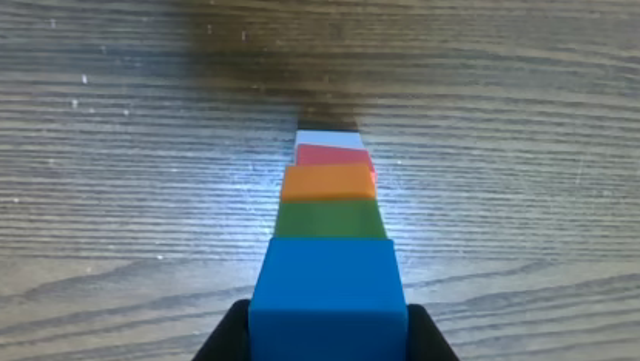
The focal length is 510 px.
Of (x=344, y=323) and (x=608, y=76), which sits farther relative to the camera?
(x=608, y=76)

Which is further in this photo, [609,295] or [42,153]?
[609,295]

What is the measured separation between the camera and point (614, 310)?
0.235 meters

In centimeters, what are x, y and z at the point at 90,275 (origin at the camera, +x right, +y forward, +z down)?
(-10.3, 22.8, 4.3)

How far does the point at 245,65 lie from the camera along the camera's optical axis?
0.654 ft

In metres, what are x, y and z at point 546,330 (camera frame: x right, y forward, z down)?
(0.109, 0.239, 0.072)

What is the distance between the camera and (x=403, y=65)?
199 millimetres

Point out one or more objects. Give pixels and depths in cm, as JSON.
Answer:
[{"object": "blue cube", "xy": [329, 327], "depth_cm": 8.0}, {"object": "wooden table", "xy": [22, 127], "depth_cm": 20.7}, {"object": "pale cube", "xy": [329, 139], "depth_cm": 19.6}]

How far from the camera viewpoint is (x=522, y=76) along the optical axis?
20.1 centimetres

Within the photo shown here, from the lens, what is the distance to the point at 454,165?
212 mm

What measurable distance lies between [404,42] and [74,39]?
12.9 centimetres

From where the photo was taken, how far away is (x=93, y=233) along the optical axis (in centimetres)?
22.2

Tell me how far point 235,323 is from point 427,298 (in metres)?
0.165

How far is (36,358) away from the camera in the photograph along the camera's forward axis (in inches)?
9.54

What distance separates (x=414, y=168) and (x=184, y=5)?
0.112 meters

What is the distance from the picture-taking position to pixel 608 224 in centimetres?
22.1

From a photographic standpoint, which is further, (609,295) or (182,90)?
(609,295)

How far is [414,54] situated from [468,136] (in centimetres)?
4.1
